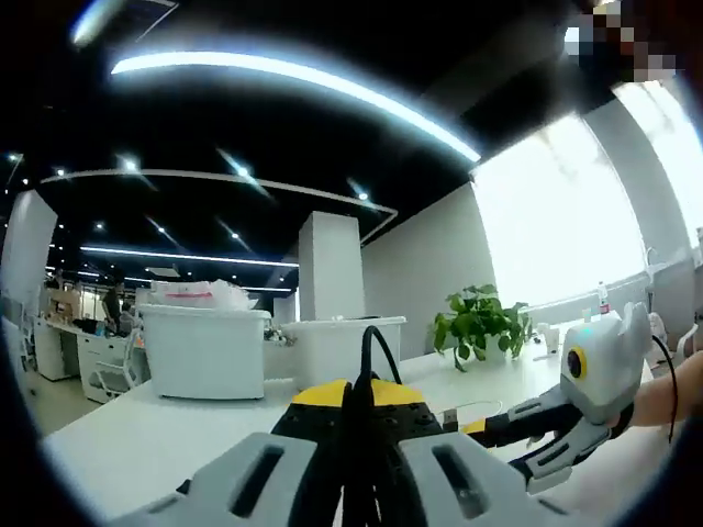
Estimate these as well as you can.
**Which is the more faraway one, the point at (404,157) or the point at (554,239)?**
the point at (404,157)

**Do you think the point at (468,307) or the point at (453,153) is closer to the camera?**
the point at (468,307)

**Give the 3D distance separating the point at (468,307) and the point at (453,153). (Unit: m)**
about 2.45 m

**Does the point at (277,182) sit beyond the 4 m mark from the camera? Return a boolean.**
false

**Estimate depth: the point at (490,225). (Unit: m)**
about 2.39 m

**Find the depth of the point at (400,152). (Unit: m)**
about 2.55 m

